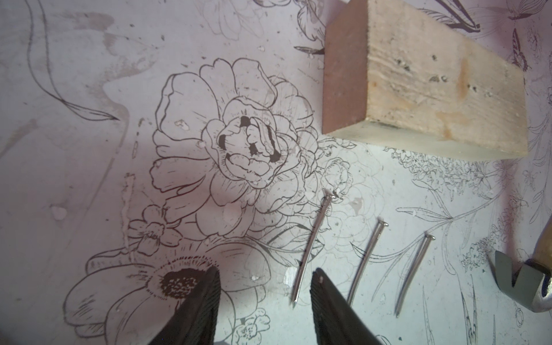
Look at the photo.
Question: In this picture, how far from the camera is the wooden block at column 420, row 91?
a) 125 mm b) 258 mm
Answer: a

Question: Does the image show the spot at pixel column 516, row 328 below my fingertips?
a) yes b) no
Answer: a

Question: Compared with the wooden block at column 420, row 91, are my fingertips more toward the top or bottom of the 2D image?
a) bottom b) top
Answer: a

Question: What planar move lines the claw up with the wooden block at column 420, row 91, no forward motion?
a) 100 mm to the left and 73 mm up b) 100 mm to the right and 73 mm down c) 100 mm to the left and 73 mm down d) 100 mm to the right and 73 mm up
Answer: d

